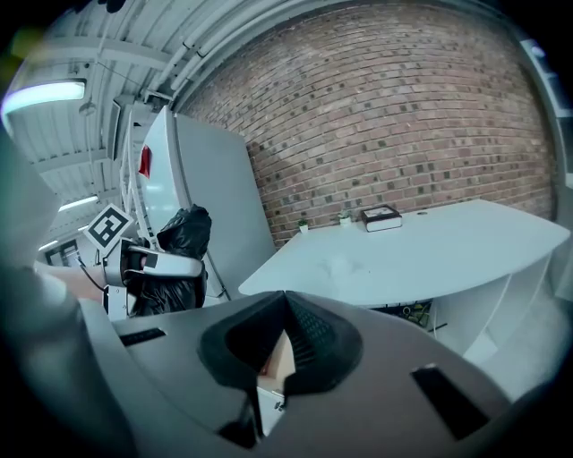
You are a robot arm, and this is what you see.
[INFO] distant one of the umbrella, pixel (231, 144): No umbrella in view
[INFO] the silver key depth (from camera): Not in the image
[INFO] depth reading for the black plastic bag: 0.18 m
